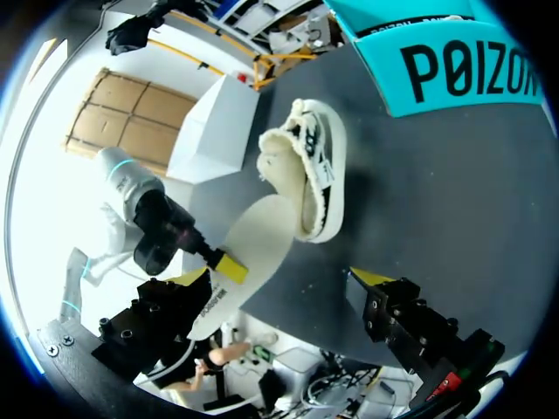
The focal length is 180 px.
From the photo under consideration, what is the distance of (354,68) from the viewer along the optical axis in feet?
0.98

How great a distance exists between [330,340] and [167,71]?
2.31 metres

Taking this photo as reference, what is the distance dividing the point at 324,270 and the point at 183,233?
0.699ft

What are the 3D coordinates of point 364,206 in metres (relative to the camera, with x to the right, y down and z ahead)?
(0.123, -0.001, 0.250)

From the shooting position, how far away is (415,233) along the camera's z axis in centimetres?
19.0

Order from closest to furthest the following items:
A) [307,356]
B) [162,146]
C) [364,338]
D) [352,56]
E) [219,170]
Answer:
1. [364,338]
2. [352,56]
3. [219,170]
4. [307,356]
5. [162,146]

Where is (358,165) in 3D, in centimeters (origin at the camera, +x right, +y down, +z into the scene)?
(12.4, -6.5, 26.8)

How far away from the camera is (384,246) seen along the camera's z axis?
0.22 metres

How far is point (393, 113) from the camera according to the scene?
224 mm

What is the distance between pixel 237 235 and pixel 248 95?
48.0cm

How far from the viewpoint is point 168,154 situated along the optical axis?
4.132 ft

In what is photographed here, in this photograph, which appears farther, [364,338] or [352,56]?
[352,56]

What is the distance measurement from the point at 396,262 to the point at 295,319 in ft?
0.65

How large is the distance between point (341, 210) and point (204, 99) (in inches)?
25.85

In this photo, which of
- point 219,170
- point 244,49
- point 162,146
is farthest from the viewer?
point 244,49

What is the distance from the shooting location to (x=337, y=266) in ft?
0.85

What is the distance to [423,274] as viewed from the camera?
170 mm

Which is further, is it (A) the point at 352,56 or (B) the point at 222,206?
(B) the point at 222,206

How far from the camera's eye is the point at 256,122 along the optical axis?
508 millimetres

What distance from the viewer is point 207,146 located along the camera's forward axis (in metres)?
0.42

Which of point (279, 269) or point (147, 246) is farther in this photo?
point (279, 269)

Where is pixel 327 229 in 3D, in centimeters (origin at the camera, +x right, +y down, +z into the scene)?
(6.6, 3.1, 25.2)

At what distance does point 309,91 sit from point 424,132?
288 millimetres
